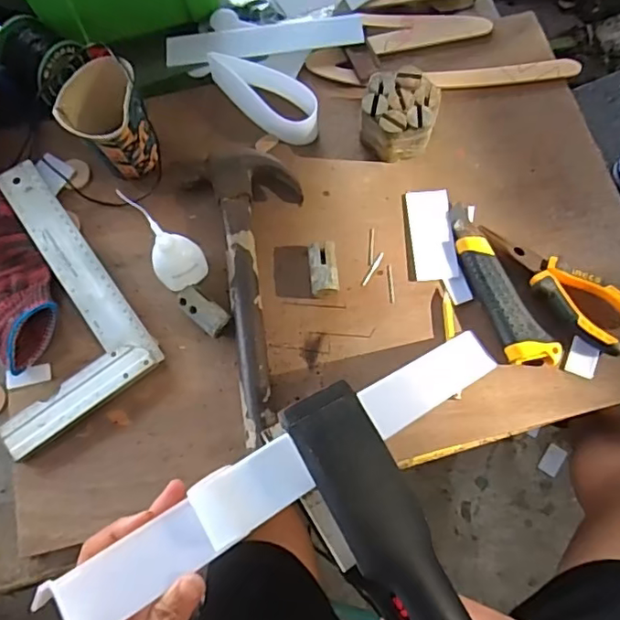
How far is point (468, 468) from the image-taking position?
119.4 cm

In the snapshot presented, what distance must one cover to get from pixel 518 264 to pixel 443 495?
30.58 inches

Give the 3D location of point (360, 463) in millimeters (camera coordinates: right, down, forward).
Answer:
(31, 93, 340)

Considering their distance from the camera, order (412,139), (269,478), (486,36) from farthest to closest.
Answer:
(486,36)
(412,139)
(269,478)

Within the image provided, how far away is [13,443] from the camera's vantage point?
0.476 meters

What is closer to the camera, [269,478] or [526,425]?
[269,478]

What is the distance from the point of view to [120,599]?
332mm

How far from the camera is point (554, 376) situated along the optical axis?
48.8cm

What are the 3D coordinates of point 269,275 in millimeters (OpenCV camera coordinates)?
(-39, -33, 533)

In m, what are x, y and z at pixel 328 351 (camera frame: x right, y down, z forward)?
(0.017, 0.037, 0.505)

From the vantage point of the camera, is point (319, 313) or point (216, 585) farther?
point (216, 585)

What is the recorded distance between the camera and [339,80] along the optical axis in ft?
1.943

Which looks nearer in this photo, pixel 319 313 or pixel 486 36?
pixel 319 313

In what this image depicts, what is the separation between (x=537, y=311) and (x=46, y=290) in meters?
0.446

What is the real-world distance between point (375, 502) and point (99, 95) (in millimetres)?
429

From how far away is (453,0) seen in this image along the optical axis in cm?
63.6

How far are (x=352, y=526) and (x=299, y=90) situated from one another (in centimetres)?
40.4

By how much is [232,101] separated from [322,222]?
0.163 m

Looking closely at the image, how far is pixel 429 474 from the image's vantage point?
120.6 cm

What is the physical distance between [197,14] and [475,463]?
0.993 meters

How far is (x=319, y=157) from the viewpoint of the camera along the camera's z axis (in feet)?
1.856

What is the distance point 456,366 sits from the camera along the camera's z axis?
1.538 feet

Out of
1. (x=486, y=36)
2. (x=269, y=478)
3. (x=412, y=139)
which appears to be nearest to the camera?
(x=269, y=478)
